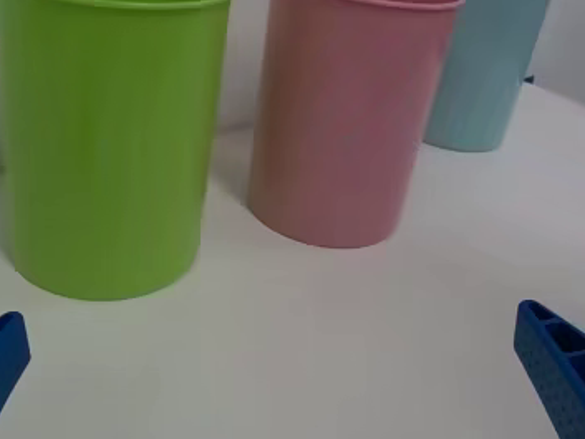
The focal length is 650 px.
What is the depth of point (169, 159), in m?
0.437
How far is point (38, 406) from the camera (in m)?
0.377
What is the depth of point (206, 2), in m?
0.399
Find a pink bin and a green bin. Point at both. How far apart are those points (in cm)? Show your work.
Pink bin: pixel (347, 98), depth ≈ 51.0 cm
Green bin: pixel (106, 123), depth ≈ 40.5 cm
Offset in the image plane ≈ 16.2 cm
Depth offset = 51.0 - 40.5 = 10.5 cm
Straight-line distance = sqrt(offset in the image plane^2 + depth offset^2) = sqrt(16.2^2 + 10.5^2) = 19.3 cm
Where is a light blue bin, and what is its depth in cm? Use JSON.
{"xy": [481, 50], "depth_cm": 74.6}
